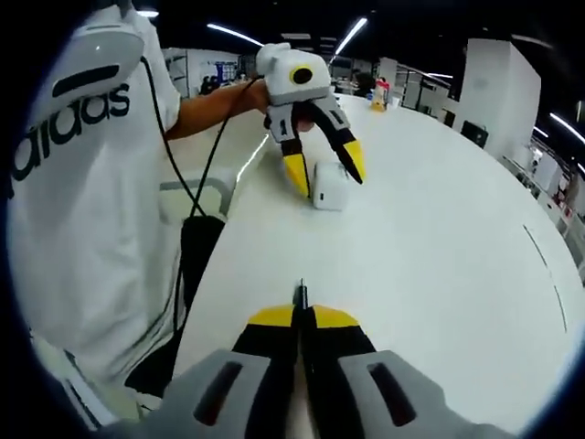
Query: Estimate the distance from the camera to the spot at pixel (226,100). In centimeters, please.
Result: 28.8 centimeters
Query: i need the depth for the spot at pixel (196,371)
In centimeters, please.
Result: 4.7 centimeters
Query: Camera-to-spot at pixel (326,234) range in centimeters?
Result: 18.0 centimeters
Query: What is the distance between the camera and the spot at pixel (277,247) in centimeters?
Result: 16.6 centimeters
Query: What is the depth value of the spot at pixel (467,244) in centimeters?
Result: 17.6 centimeters
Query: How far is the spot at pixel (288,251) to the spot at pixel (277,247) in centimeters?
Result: 1.1 centimeters
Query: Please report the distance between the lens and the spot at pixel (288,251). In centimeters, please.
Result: 16.3 centimeters
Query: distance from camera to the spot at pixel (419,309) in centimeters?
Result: 12.3 centimeters
